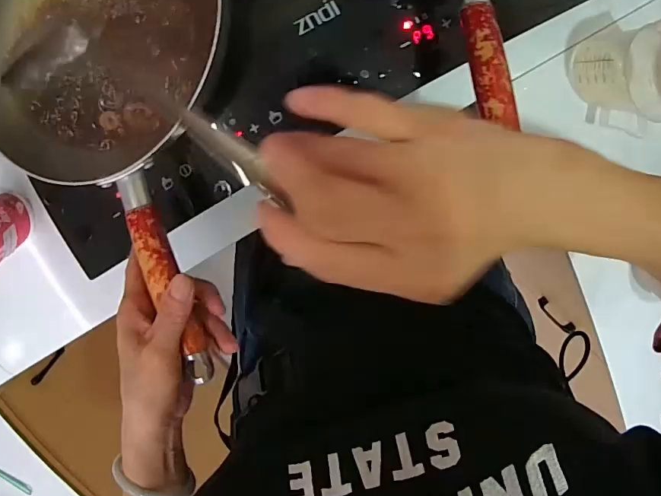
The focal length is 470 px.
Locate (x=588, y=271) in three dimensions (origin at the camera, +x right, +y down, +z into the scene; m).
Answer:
(0.331, 0.039, 0.538)

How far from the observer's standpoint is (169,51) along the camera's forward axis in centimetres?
33.4

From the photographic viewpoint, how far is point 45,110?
340mm

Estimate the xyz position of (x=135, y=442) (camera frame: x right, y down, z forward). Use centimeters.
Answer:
(-14.3, 14.6, 30.1)

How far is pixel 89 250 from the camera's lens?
40.4cm

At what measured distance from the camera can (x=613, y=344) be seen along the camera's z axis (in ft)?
1.885

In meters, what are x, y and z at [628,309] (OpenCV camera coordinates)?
(0.414, 0.100, 0.556)

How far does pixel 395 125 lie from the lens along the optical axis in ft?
0.565

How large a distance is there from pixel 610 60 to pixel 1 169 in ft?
2.184

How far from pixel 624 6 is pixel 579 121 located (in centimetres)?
16.5

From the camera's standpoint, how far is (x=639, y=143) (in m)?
0.486

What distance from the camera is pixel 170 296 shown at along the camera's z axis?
295 millimetres

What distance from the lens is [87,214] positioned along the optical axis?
15.39 inches

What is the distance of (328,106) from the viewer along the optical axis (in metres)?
0.183
